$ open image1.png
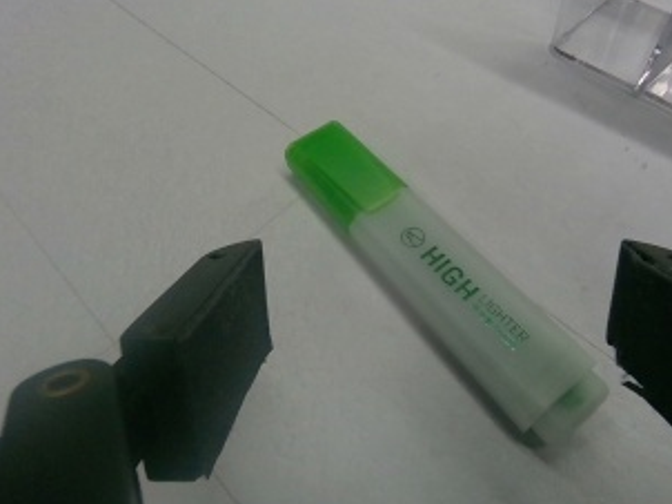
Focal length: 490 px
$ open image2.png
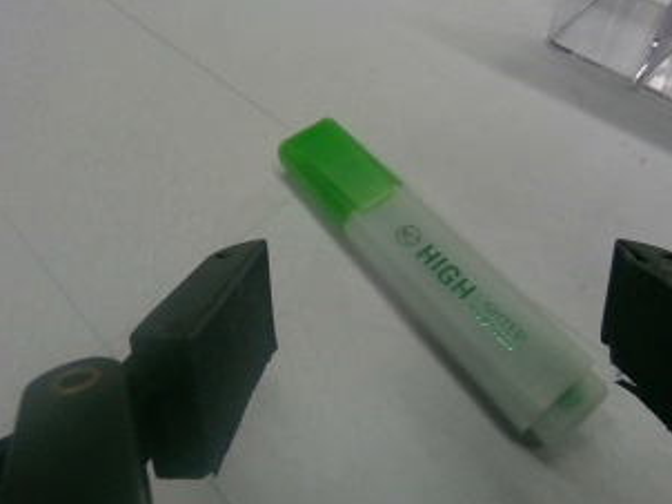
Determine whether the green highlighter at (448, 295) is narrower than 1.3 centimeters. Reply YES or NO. NO
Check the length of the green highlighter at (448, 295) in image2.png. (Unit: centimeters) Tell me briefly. Approximately 12.0 centimeters.
